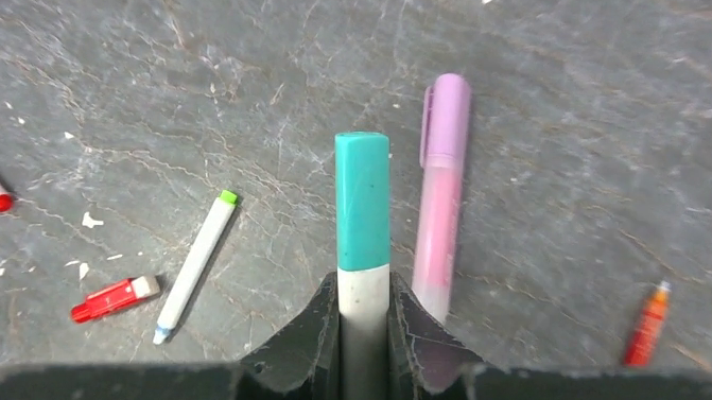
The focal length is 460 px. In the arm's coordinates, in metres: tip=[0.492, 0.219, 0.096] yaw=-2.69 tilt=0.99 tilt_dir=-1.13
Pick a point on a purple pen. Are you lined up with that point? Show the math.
Purple pen: pixel (447, 96)
Where the gripper would land if lowered straight down: (365, 279)
Error right in the image ≈ 0.037 m
Error up in the image ≈ 0.084 m
Image right, in the arm's axes = (cos(yaw), sin(yaw)) = (cos(-2.69), sin(-2.69)) = (-0.900, -0.436)
Image up, in the arm's axes = (-sin(yaw), cos(yaw)) = (0.436, -0.900)
Move = error right * image right + error up * image up = 0.037 * (-0.900, -0.436) + 0.084 * (0.436, -0.900) = (0.003, -0.092) m
Goal = tip + move = (0.492, 0.219) + (0.003, -0.092) = (0.495, 0.127) m
Length of the move = sqrt(0.003^2 + (-0.092)^2) = 0.092 m
Lined up (within 0.02 m)? 0.092 >= 0.02, so no
